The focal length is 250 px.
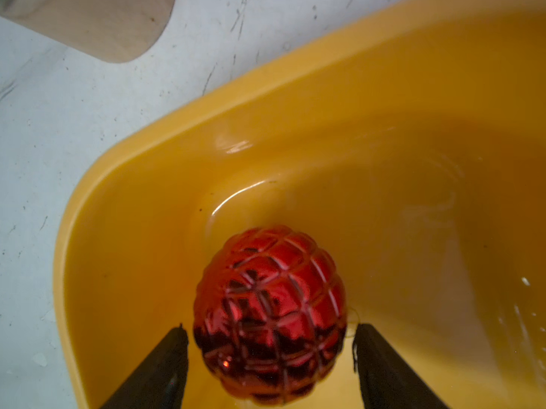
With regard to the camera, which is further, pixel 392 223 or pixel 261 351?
pixel 392 223

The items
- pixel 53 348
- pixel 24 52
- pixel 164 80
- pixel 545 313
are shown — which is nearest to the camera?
pixel 545 313

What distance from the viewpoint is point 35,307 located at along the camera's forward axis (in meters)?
0.193

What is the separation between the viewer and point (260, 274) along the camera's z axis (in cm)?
8.0

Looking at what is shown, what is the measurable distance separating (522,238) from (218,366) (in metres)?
0.118

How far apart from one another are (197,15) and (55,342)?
0.235m

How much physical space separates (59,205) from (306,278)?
186 millimetres

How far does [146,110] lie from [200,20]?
5.5 cm

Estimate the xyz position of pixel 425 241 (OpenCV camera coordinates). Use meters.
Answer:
(0.063, 0.014, 0.106)

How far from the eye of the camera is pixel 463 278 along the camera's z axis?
0.340ft

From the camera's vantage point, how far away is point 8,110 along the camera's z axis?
179 mm

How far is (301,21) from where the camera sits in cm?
11.3

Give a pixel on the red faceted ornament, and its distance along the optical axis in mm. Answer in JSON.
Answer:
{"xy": [269, 312], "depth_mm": 77}

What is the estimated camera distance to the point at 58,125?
6.51 inches

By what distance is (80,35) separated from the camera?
0.117m

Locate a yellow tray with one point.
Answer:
[303, 105]

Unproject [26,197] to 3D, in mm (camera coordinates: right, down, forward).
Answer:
(-183, -5, 183)

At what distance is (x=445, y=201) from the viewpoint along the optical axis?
4.04 inches

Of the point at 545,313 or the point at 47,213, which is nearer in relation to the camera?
the point at 545,313
